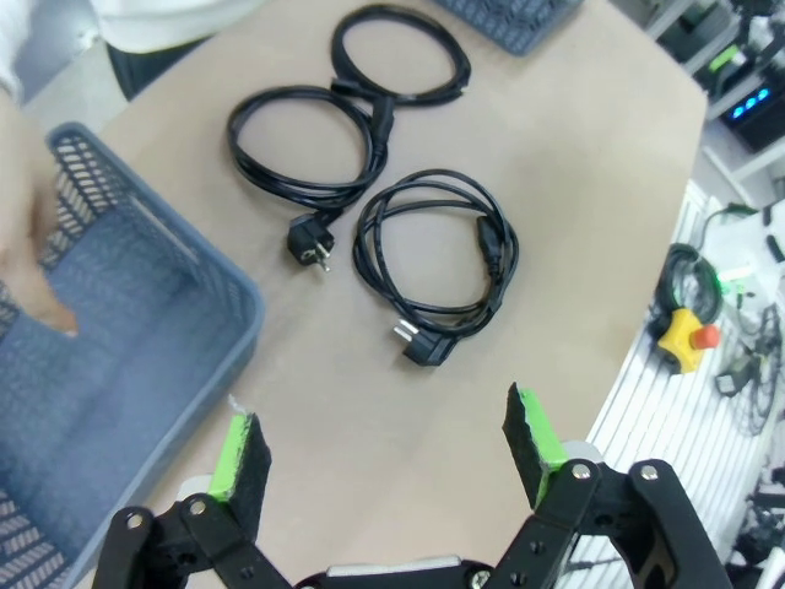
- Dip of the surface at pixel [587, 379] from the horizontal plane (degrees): 0
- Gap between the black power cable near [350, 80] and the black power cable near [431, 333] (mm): 80
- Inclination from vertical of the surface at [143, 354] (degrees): 89
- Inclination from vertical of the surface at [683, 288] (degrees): 77
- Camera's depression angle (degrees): 71
